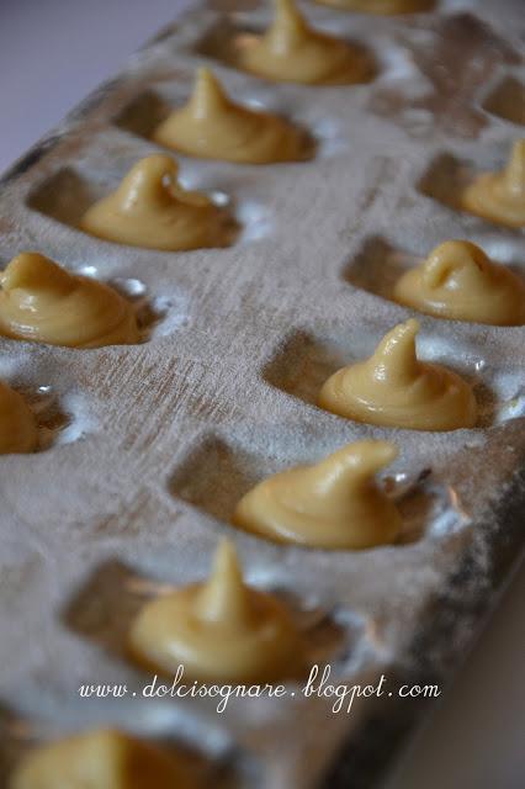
Depth comparison of the swirl of pastry cream near x=218, y=630 and the beige cream peak near x=401, y=388: the farther is the beige cream peak.
In camera coordinates, point x=184, y=517 has a depth of 10.1 in.
From the lens, point x=203, y=490 is about 10.6 in away.
The photo places point x=21, y=540 at a depth of 9.9 in.
The camera sees point x=94, y=184 at a depth of 13.0 in.
